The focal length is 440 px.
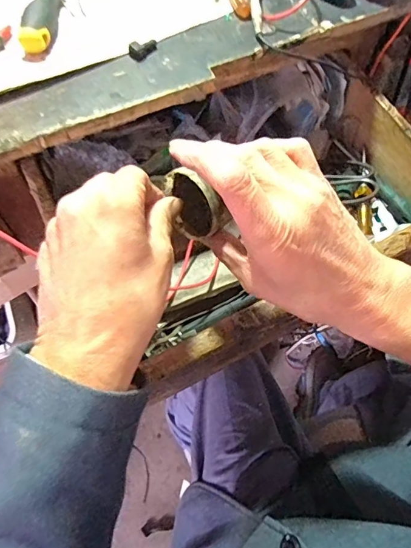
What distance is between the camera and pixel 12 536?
0.225 m

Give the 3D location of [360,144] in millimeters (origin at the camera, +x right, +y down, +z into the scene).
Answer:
(194, -163, 540)

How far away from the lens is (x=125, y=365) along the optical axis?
0.238 m

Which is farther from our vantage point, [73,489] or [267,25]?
[267,25]

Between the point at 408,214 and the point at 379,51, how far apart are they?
8.20 inches

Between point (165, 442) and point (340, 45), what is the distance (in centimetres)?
88.9

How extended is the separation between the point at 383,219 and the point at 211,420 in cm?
32.5

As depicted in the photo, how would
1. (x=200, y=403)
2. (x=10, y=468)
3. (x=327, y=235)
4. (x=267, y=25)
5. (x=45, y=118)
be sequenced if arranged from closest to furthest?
(x=10, y=468) → (x=327, y=235) → (x=45, y=118) → (x=267, y=25) → (x=200, y=403)

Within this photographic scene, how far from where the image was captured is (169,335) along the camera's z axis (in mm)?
456

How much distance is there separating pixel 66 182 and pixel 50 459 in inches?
12.85

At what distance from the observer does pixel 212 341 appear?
1.217 ft

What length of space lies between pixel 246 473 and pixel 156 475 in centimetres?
57.4

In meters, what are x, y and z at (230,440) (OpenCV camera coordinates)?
(0.030, 0.194, 0.539)

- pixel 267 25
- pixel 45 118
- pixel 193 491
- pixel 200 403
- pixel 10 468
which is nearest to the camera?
pixel 10 468

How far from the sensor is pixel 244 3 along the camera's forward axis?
41.1 centimetres

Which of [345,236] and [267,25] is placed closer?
[345,236]

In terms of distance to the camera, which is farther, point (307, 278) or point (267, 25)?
point (267, 25)

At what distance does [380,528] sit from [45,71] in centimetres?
46.1

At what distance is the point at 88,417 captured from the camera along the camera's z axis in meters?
0.226

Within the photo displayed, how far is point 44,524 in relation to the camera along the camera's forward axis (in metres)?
0.228

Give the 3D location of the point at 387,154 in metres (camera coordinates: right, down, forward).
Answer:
(0.213, -0.141, 0.509)

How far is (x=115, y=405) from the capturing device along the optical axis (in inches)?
9.18

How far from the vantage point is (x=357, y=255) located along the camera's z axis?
11.09 inches
